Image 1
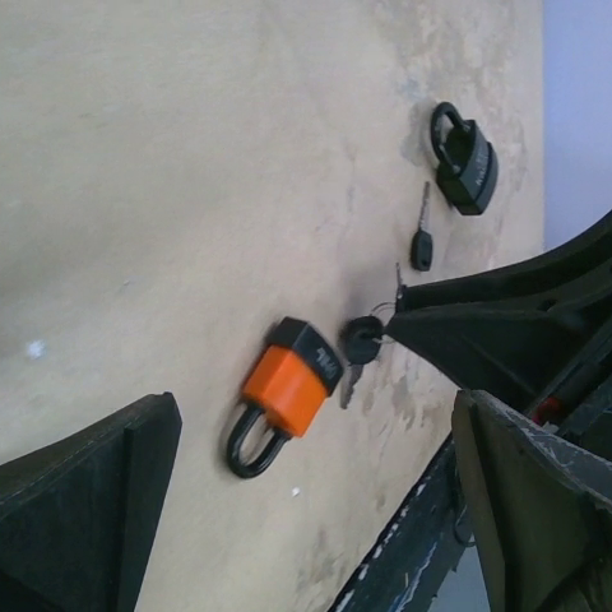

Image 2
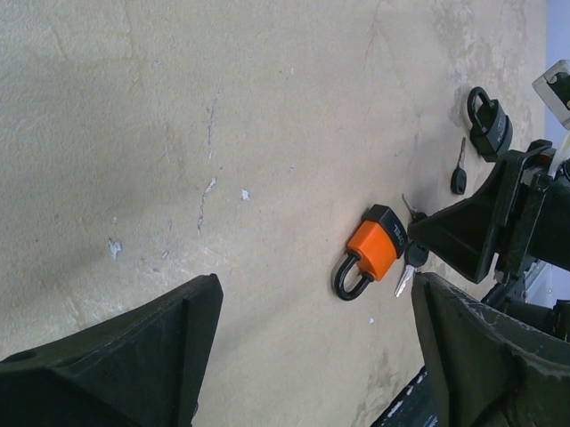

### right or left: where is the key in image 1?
Right.

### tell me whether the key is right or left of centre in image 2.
Right.

